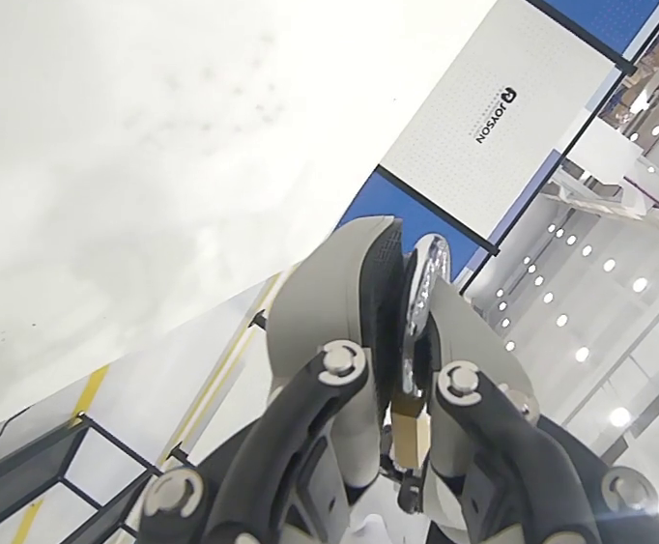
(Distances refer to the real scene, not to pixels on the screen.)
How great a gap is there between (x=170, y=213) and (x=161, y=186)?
3.2 centimetres

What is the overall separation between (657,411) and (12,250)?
1081.7 cm

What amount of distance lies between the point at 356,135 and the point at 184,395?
12.065 feet

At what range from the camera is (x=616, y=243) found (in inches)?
389.27

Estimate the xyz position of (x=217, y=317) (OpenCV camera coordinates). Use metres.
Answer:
(-0.732, 0.301, 3.240)

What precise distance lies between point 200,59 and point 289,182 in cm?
21.3

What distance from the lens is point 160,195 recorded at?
10.64 inches

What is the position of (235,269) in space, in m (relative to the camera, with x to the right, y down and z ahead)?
(-0.093, -0.003, 0.487)

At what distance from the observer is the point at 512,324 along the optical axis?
11427 mm

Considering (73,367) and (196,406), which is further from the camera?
(196,406)

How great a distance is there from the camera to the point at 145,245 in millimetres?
300

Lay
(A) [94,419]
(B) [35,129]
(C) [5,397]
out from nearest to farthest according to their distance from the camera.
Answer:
(B) [35,129] → (C) [5,397] → (A) [94,419]

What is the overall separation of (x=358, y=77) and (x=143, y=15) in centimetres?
23.5

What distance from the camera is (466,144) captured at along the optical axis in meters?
3.02

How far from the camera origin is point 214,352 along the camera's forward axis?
147.08 inches

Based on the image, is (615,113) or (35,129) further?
(615,113)

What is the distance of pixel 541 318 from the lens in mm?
10928

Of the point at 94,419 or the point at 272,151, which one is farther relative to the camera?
the point at 94,419

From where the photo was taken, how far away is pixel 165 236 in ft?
1.02

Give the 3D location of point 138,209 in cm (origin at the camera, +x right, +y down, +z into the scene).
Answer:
(-10.0, -3.3, 26.3)

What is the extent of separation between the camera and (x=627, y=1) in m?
2.46

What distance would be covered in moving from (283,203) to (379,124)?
0.17 m

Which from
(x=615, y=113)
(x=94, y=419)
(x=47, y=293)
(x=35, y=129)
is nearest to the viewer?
(x=35, y=129)
